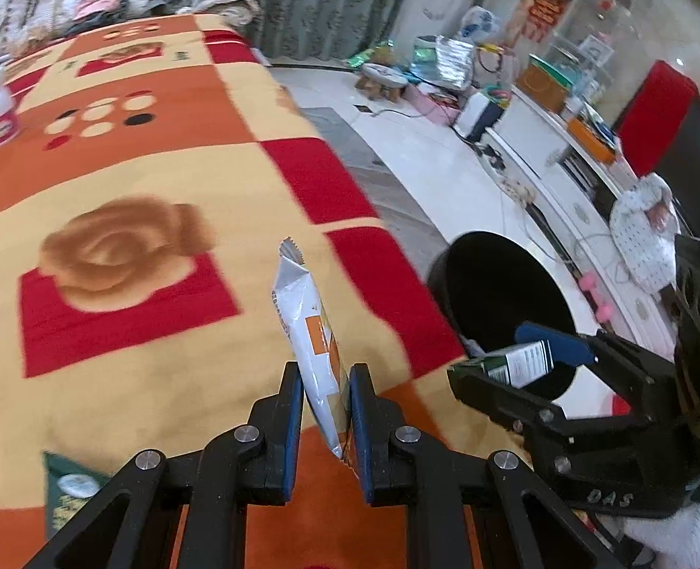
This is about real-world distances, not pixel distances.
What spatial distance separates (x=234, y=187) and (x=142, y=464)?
23.0cm

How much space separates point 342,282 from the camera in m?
0.225

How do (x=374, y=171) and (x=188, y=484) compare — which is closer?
(x=188, y=484)

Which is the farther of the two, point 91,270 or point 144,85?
point 144,85

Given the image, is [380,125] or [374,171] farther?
[380,125]

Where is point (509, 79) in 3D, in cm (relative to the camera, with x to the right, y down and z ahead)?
(95.1, -119.5, 144.4)

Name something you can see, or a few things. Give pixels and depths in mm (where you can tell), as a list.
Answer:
- green snack packet (70, 494)
- small stool (385, 77): 1492 mm
- small white bottle (0, 116)

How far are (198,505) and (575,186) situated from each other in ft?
5.496

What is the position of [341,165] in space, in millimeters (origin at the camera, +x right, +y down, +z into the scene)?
(-7, -118, 307)

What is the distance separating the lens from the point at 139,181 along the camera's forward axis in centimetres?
22.0

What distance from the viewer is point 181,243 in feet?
0.665

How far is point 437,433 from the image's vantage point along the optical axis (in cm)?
18.3

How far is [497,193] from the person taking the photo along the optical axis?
1.408 metres

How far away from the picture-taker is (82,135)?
0.758ft

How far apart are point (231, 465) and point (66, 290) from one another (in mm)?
191

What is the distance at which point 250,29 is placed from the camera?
1394 mm

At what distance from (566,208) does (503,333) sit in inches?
50.22

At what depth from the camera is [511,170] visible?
1.469 m
